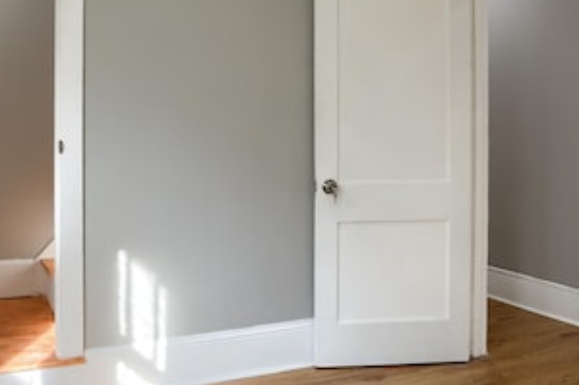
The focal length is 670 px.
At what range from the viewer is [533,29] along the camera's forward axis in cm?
430

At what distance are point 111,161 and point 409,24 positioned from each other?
1.59 metres

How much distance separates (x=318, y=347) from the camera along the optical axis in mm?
3394

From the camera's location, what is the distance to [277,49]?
322cm

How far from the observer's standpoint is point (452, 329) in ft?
11.6

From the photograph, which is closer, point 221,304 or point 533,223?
point 221,304

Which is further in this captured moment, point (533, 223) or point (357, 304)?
point (533, 223)

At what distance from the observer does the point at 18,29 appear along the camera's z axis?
377 cm

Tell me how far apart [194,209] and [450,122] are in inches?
52.6

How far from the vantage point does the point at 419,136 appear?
11.1ft

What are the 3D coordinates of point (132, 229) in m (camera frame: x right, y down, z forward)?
(-0.70, 0.16, 2.97)

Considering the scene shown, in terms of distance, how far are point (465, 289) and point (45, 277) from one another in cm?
228

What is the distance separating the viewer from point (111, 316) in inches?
117

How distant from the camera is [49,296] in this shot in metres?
3.76

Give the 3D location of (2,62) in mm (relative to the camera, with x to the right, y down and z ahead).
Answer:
(-1680, -756, 3754)

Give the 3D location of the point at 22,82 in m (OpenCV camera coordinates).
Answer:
(-1.59, -0.65, 3.82)

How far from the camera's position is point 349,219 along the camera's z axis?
333 cm

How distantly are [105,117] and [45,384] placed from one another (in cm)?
114

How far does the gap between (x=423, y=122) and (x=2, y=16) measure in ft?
8.02

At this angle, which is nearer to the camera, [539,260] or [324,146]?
[324,146]

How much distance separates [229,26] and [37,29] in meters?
1.45
